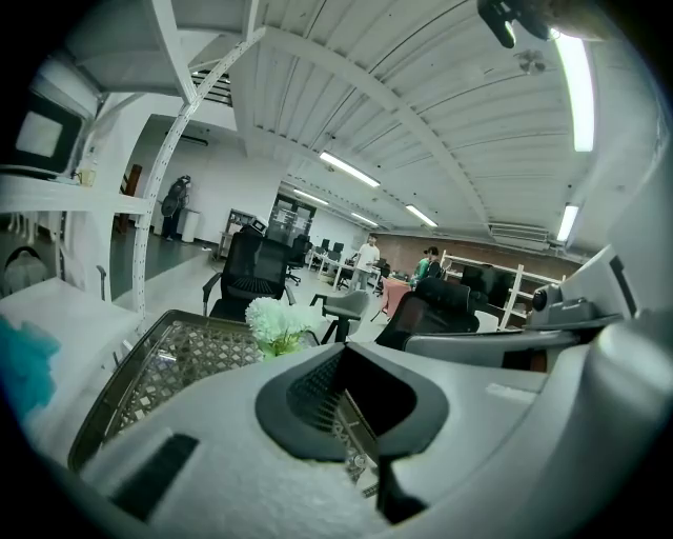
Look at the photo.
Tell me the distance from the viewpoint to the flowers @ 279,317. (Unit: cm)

22 centimetres

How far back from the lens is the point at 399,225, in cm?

531 centimetres

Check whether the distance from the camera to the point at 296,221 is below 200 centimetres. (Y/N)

N

